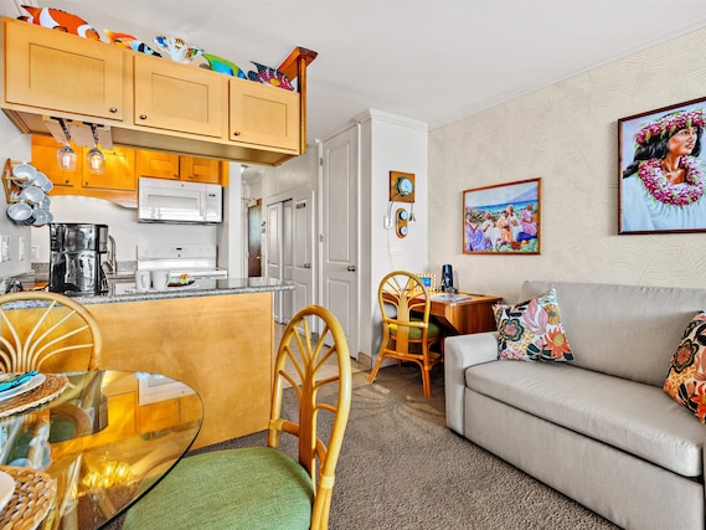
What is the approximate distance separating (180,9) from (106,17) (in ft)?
1.58

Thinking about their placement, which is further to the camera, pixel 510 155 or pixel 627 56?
pixel 510 155

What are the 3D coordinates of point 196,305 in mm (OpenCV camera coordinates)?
(-840, 222, 2056)

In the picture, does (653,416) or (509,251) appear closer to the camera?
(653,416)

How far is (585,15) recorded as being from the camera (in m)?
2.11

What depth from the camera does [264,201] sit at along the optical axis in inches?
238

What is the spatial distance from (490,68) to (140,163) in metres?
3.45

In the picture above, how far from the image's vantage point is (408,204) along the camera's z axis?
390 cm

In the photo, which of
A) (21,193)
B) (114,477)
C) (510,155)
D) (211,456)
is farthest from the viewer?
(510,155)

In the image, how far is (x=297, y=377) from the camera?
11.1 ft

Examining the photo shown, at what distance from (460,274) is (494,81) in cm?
173

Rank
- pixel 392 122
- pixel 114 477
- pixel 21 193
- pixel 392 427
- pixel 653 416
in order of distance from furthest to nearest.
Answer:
pixel 392 122
pixel 392 427
pixel 21 193
pixel 653 416
pixel 114 477

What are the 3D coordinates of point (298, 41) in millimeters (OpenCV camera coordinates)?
(-356, -1473, 2483)

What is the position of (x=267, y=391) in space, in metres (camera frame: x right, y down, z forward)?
(-0.51, 0.77, 2.28)

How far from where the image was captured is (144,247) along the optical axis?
167 inches

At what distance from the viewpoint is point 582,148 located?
8.71ft

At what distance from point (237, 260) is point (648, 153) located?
12.9 feet

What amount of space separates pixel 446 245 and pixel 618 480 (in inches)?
102

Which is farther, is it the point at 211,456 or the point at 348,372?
the point at 211,456

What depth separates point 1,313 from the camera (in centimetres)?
146

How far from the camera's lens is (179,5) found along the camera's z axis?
2.14 meters

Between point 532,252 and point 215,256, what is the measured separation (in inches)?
138

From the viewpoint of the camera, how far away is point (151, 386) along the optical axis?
4.31ft
